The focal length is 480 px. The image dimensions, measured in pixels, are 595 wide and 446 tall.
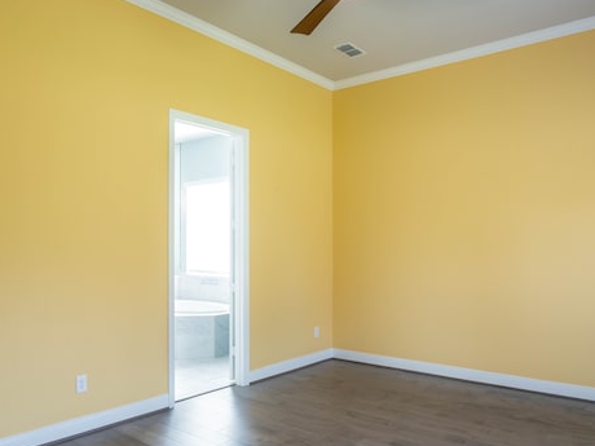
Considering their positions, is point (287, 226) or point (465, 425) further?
point (287, 226)

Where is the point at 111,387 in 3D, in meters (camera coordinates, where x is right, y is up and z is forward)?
(-1.30, -1.15, 3.34)

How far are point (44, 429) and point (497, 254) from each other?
3.81 metres

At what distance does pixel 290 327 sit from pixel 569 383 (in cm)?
249

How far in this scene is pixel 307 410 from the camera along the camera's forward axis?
3725 mm

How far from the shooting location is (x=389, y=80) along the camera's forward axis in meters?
5.06

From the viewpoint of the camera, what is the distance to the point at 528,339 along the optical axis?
418 cm

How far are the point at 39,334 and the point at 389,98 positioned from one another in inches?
154

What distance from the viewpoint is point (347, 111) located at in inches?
213

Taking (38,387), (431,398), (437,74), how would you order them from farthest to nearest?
1. (437,74)
2. (431,398)
3. (38,387)

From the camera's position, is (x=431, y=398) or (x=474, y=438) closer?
(x=474, y=438)

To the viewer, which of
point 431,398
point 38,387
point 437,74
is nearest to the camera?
point 38,387

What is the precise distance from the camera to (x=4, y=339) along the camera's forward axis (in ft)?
9.25

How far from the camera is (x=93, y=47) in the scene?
3266mm

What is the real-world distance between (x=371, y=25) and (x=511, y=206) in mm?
2027

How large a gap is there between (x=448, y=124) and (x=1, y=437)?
434 centimetres

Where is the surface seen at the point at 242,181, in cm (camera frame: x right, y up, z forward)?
(-51, 39, 442)

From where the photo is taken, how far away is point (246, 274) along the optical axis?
4.38 m

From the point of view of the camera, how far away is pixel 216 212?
23.0 ft

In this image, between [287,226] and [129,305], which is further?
[287,226]

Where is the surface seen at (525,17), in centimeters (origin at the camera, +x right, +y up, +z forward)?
(186, 168, 385)

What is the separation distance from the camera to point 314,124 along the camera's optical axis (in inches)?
208

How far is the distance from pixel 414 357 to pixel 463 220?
1454 mm
